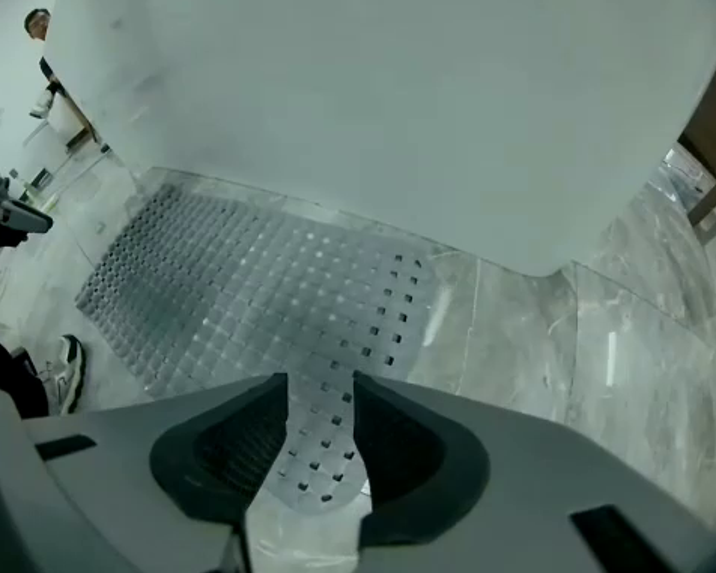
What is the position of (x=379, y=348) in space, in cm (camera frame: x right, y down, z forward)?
(2.8, 7.6, 28.1)

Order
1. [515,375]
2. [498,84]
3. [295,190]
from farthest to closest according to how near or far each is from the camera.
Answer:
1. [295,190]
2. [515,375]
3. [498,84]

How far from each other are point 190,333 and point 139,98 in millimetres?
521

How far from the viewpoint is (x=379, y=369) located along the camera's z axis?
27.0 centimetres

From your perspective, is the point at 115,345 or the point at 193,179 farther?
the point at 193,179

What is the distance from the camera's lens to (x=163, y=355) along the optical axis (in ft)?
0.868

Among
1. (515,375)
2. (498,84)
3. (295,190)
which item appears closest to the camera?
(498,84)

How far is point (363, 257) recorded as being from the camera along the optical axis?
1.078 feet

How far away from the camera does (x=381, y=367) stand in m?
0.271

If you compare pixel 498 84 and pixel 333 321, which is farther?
pixel 333 321

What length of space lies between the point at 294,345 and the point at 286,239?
16.7cm

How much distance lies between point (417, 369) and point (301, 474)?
0.184 meters

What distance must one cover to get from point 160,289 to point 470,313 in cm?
49.6

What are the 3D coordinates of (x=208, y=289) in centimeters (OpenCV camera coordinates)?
(-23.3, 0.9, 30.8)

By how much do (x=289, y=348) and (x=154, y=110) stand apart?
560 mm

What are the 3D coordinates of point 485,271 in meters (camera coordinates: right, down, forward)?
(0.187, -0.019, 0.321)

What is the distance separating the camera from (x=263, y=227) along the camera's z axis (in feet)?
1.164

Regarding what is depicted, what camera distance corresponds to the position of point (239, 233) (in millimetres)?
351

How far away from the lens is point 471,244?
31.7 cm

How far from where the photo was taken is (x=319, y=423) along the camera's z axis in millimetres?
243

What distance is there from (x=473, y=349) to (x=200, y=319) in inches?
14.91

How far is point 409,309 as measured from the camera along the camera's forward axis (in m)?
0.302

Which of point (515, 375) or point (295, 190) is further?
point (295, 190)
